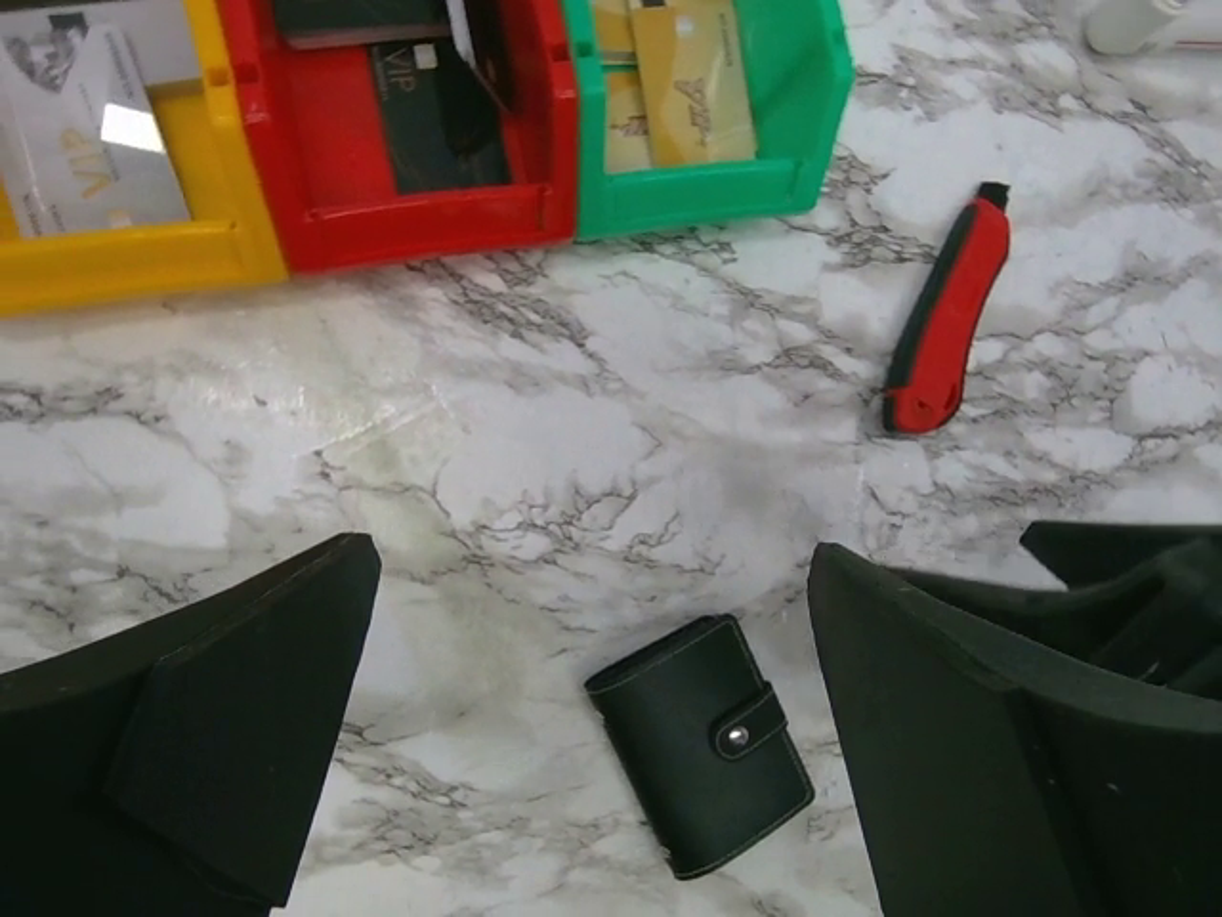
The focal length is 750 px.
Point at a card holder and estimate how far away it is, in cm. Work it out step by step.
Location: (694, 717)
Endpoints: (654, 642), (754, 842)
Span in pixels = √((754 − 654)² + (842 − 642)²) = 224 px
True span ≈ 10.6 cm
Depth = focal length × true span ÷ span in pixels = 750 × 10.6 ÷ 224 = 35.5 cm
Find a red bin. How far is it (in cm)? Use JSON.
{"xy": [312, 115], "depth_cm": 33.2}
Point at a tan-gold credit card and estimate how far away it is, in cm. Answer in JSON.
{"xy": [690, 48], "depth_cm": 36.4}
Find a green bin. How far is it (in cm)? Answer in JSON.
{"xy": [795, 46], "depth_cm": 33.4}
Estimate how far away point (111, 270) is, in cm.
28.5
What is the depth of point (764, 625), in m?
0.379
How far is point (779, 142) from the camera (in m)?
0.361
